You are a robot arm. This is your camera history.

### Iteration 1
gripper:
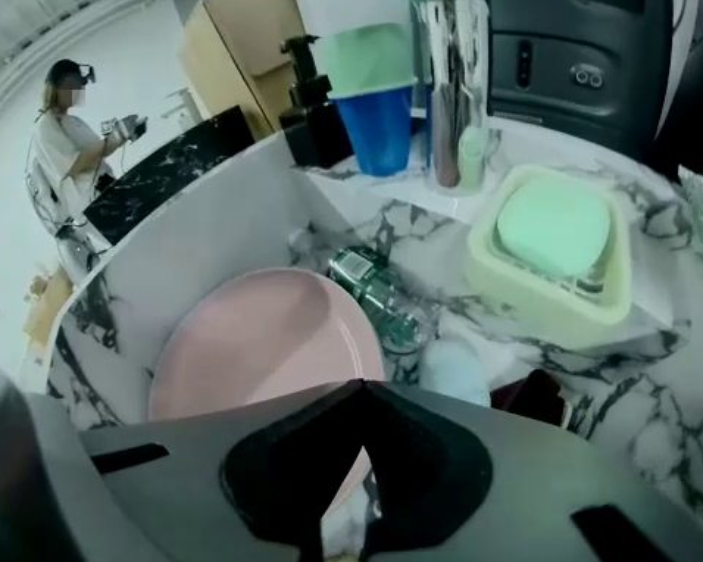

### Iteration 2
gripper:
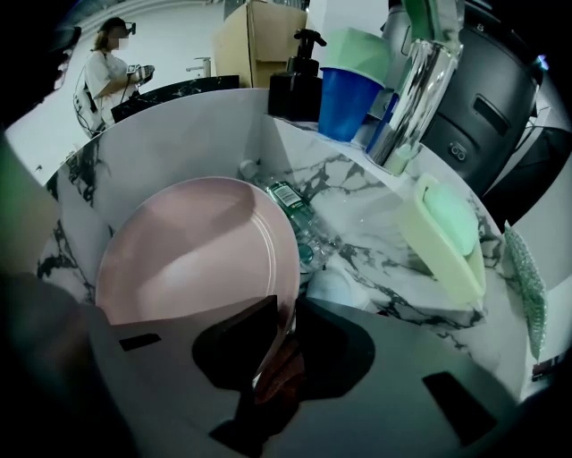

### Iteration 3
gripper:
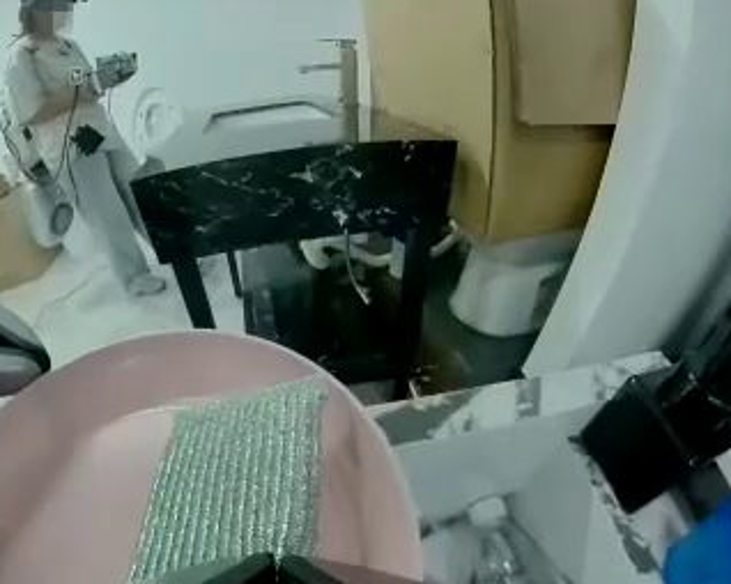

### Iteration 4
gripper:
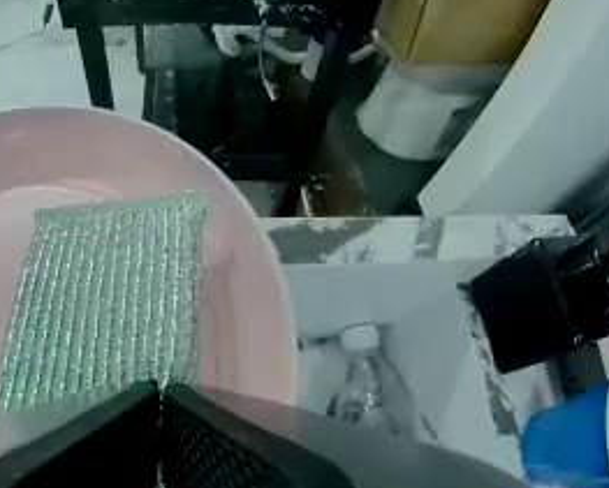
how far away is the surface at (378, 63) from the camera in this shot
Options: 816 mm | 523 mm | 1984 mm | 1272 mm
1272 mm
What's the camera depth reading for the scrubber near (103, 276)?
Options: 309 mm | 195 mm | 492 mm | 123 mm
123 mm
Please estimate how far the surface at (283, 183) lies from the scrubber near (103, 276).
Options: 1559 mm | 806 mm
806 mm
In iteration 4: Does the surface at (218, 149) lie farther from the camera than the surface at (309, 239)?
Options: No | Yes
Yes
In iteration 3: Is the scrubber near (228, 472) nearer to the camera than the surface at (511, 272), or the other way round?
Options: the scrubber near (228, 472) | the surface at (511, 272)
the scrubber near (228, 472)
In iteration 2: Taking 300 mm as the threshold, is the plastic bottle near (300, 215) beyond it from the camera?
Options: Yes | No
No
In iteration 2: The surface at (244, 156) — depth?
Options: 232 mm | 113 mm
232 mm
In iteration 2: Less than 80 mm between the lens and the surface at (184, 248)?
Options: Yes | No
No
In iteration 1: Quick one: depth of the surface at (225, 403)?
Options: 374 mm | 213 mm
213 mm
